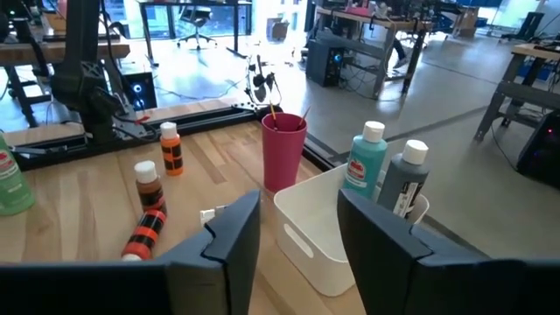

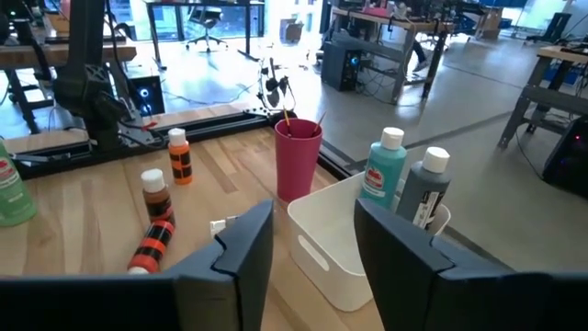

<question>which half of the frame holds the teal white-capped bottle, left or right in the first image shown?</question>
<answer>Right</answer>
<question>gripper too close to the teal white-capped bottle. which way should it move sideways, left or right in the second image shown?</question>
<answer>Left</answer>
